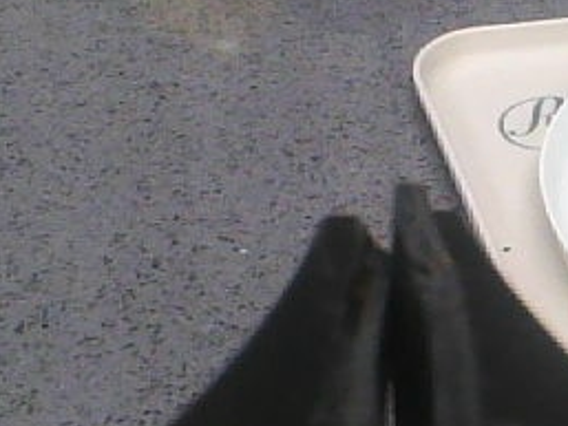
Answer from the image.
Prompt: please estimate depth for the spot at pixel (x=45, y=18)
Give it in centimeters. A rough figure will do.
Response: Approximately 48 centimeters

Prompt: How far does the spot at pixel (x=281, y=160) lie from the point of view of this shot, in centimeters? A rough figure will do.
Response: Approximately 40 centimeters

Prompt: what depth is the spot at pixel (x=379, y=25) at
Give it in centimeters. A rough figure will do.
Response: Approximately 47 centimeters

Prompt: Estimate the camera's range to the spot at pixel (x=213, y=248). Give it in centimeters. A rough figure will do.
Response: Approximately 36 centimeters

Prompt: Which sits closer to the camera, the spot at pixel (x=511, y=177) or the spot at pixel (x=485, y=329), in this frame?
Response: The spot at pixel (x=485, y=329)

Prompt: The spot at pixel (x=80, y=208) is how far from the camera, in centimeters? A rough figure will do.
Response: Approximately 38 centimeters

